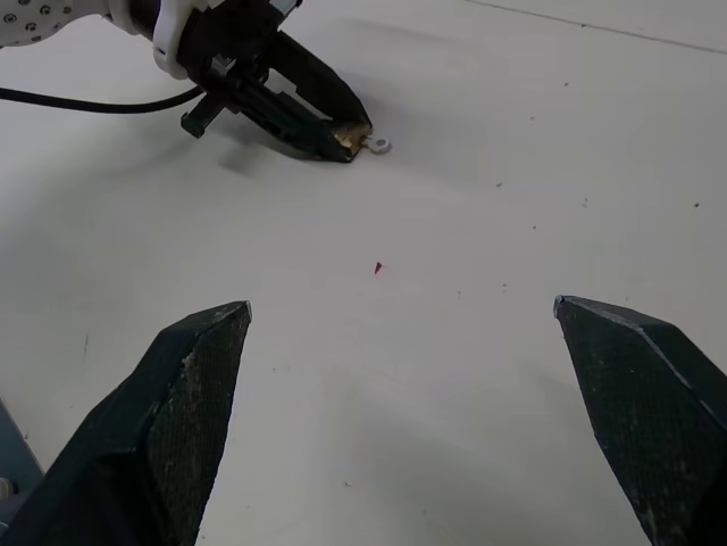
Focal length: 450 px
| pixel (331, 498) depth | 138 mm |
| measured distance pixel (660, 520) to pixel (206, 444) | 72 mm |
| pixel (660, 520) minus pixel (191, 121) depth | -176 mm |
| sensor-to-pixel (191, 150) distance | 278 mm |
